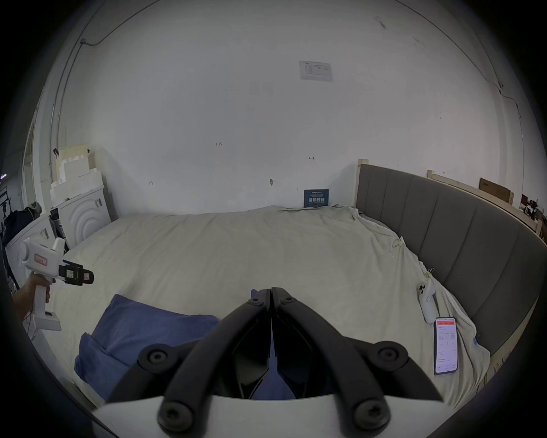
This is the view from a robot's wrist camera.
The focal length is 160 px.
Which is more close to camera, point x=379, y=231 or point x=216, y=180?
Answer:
point x=379, y=231
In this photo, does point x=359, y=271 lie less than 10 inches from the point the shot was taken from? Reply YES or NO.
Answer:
NO
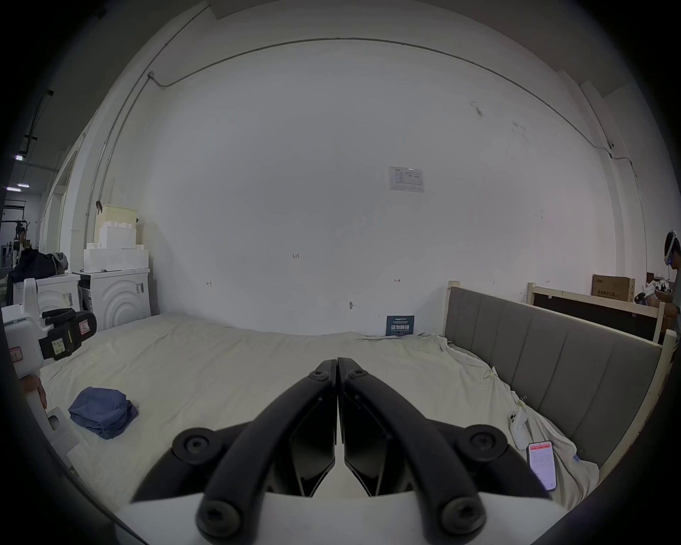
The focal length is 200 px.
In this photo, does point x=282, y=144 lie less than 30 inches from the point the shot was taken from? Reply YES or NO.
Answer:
NO
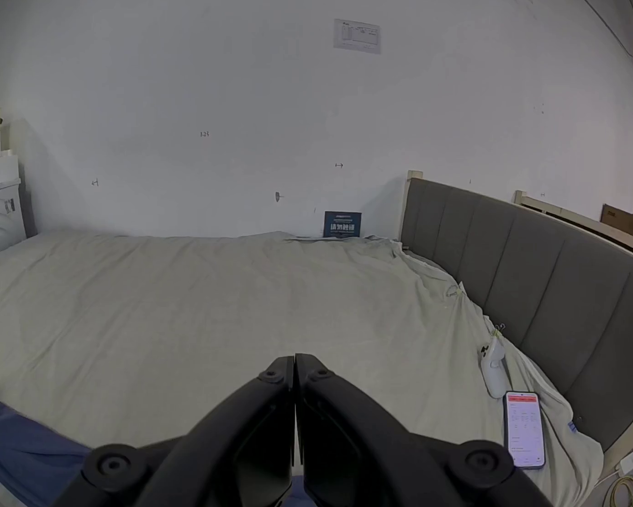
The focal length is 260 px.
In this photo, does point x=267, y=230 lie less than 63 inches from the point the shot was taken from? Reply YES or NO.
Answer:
YES
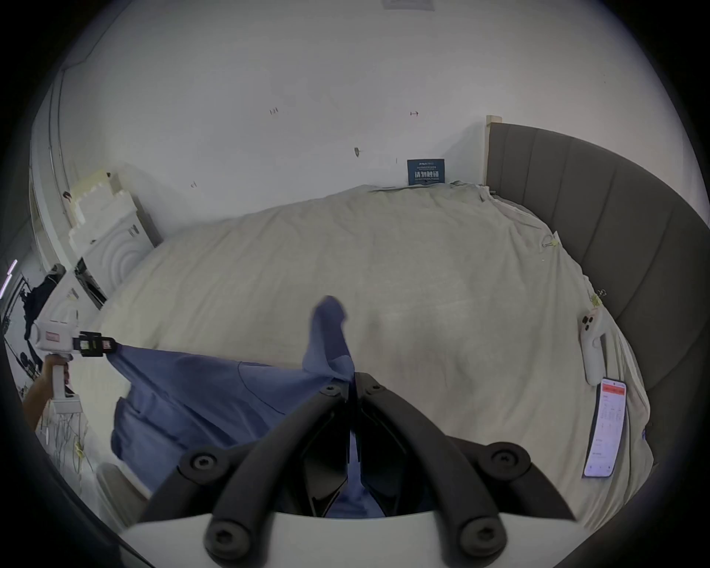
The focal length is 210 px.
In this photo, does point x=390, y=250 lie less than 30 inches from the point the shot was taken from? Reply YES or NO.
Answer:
YES
